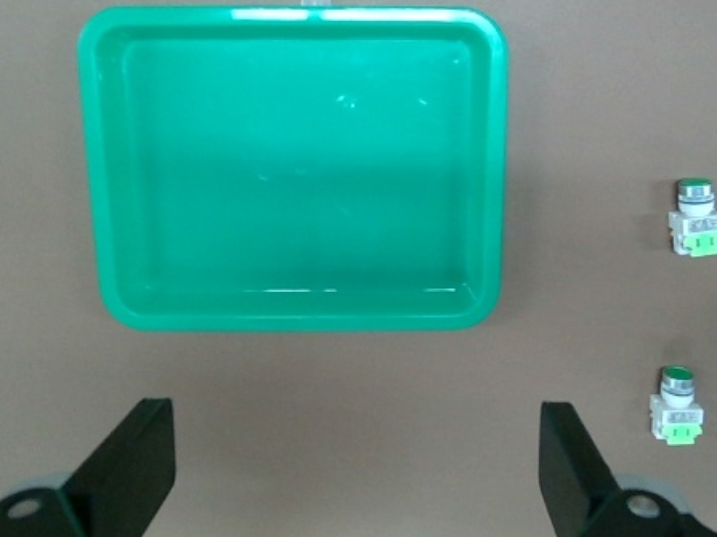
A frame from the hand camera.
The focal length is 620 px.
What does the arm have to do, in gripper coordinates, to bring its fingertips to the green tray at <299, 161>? 74 mm to the left, 46 mm up, 366 mm forward
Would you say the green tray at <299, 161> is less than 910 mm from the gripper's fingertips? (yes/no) yes
